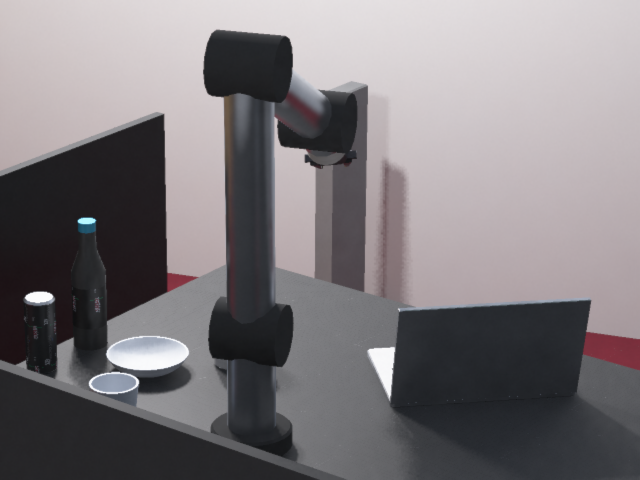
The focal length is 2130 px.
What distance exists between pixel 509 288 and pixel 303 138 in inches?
99.94

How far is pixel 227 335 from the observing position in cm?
328.2

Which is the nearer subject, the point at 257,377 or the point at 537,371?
the point at 257,377

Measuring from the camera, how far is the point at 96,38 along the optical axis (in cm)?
606.1

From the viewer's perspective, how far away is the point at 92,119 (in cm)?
615.5

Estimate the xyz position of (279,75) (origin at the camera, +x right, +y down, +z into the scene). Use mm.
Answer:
(-59, -241, 3128)

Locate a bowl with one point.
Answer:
[147,356]

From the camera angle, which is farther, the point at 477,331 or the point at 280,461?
the point at 477,331

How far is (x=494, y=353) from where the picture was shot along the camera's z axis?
137.33 inches

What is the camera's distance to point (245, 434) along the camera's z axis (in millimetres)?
3346

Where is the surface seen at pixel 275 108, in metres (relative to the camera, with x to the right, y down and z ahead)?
(-0.068, -0.201, 3.253)

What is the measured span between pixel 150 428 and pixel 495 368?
95.2cm

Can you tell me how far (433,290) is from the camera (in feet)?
19.638

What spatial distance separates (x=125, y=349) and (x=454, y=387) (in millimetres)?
586

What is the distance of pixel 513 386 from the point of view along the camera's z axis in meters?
3.538

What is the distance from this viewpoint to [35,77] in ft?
20.241

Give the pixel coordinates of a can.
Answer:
(40,332)

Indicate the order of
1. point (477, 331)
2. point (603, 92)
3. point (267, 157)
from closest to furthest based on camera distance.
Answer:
point (267, 157) → point (477, 331) → point (603, 92)

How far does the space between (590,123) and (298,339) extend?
82.19 inches
